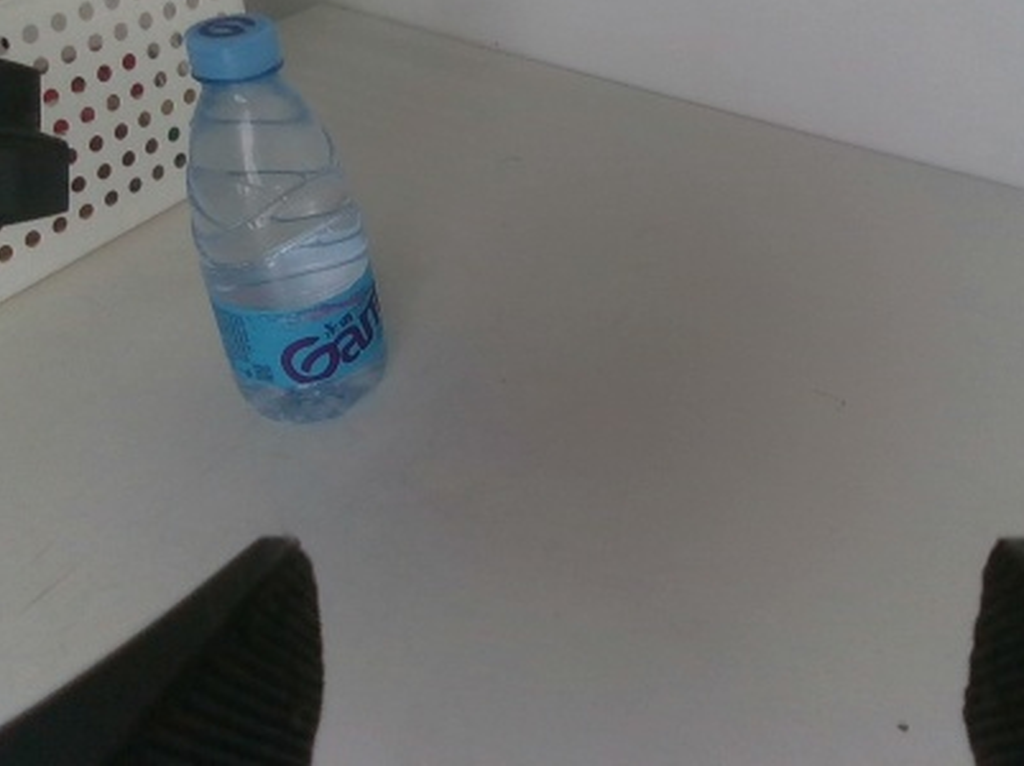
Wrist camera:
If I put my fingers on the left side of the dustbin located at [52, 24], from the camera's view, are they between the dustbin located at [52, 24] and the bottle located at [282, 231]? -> no
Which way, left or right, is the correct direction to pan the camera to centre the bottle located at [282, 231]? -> left
